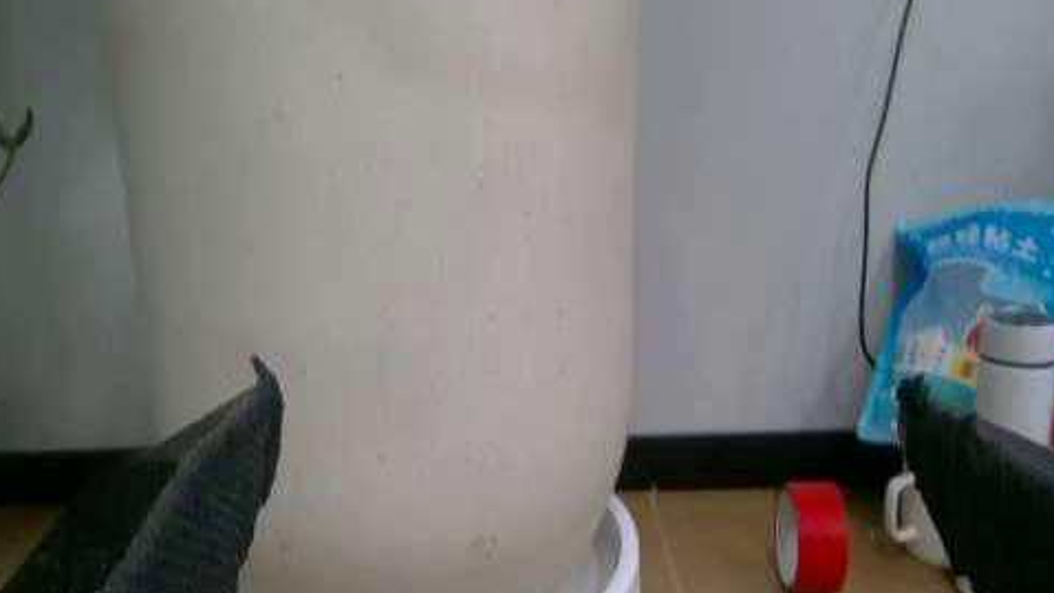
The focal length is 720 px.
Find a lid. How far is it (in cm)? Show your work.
Position in the image: (1019, 338)
Endpoints: (1022, 309), (1022, 364)
Size in the image = 364 - 309 = 55 px
Real size ≈ 5.1 cm
Depth = focal length × real size / size in the image = 720 × 5.1 / 55 = 66.8 cm
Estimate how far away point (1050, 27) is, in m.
0.875
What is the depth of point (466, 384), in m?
0.435
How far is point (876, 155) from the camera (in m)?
0.912
